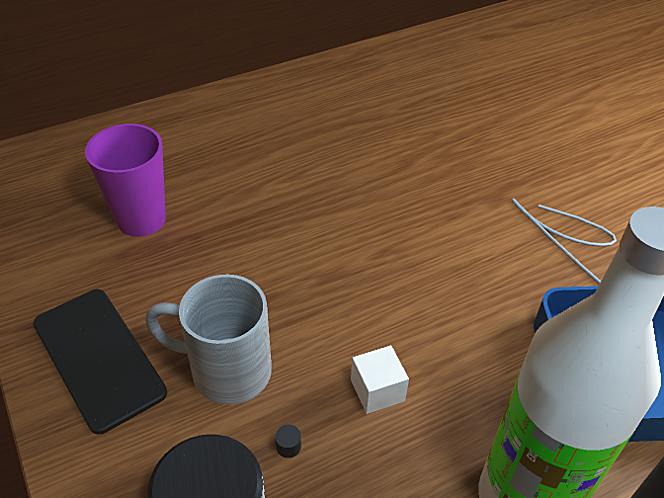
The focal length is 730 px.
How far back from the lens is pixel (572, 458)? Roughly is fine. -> ~0.45 m
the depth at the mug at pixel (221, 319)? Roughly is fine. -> ~0.64 m
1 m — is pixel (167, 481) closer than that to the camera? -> yep
